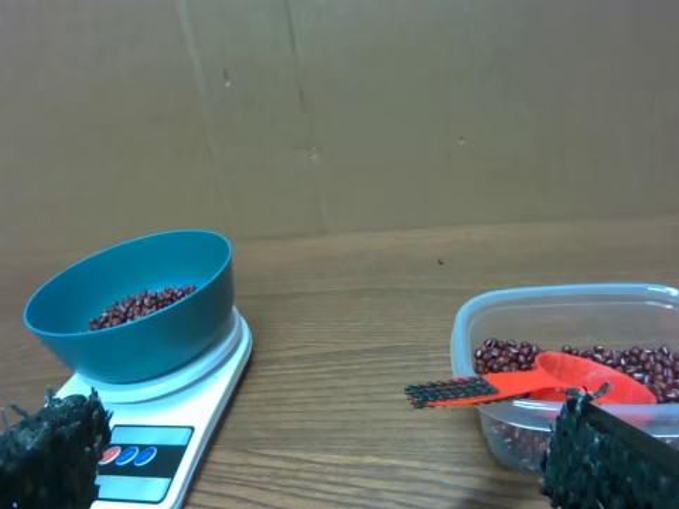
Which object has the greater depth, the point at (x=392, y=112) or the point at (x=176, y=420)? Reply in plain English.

The point at (x=392, y=112) lies farther out.

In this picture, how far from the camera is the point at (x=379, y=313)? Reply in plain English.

Approximately 456 millimetres.

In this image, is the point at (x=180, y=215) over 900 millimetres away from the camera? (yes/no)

No.

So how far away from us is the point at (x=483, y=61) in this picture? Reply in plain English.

That's 522 millimetres.

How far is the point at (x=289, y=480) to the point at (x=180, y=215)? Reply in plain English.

About 488 millimetres.

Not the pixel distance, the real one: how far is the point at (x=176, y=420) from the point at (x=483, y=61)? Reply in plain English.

Around 482 millimetres.

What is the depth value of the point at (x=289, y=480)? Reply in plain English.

It's about 298 millimetres away.

